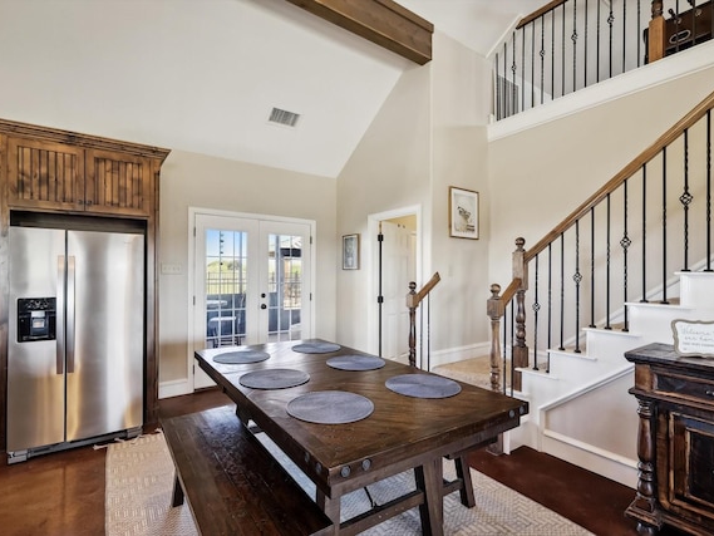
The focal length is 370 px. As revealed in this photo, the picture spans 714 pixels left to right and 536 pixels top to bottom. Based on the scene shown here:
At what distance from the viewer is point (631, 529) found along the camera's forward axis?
196 cm

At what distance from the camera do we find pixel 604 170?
11.5 feet

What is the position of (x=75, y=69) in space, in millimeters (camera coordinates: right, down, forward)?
(-2375, -1673, 3019)

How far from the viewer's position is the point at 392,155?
4.23m

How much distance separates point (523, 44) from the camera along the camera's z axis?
14.5ft

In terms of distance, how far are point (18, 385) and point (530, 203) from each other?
4.79 metres

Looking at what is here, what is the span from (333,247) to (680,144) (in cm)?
367

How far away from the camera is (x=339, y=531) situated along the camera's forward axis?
151cm

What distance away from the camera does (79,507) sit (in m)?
2.06

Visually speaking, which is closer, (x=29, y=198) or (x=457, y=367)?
(x=29, y=198)

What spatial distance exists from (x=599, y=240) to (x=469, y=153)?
5.11ft

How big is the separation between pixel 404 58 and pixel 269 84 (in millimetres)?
1441

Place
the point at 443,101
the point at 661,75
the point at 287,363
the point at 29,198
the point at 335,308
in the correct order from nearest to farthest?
1. the point at 287,363
2. the point at 29,198
3. the point at 661,75
4. the point at 443,101
5. the point at 335,308

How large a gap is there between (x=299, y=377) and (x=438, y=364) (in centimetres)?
217

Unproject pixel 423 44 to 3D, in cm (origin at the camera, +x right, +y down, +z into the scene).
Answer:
(67, -226, 373)

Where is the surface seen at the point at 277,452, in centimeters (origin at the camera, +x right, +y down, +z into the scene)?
(-60, 140, 276)

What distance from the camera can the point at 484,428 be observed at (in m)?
1.46

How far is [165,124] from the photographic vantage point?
3.69 metres

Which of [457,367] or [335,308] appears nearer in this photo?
[457,367]

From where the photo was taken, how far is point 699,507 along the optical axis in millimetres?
1782

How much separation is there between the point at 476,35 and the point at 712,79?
2180mm

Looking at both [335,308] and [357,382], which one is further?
[335,308]

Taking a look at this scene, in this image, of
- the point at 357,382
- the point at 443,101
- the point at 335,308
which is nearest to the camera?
the point at 357,382
